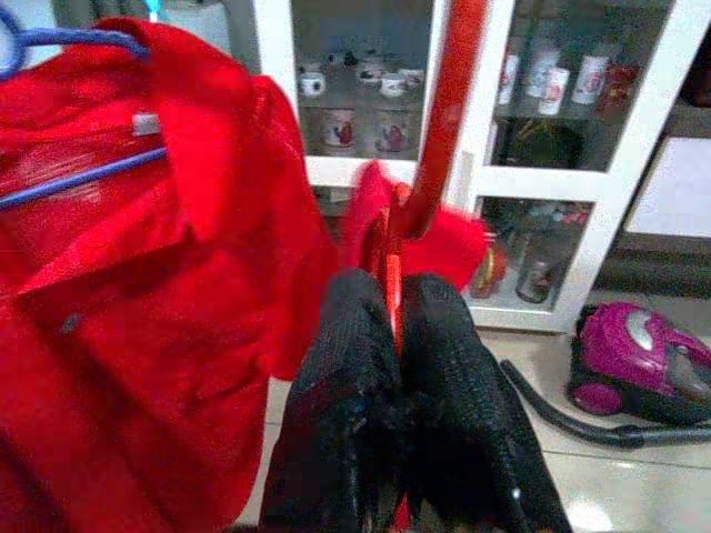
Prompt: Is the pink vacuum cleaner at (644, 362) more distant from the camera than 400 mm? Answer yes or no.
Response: yes

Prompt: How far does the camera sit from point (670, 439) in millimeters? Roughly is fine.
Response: 861

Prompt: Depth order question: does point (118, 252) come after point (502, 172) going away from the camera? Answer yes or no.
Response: no

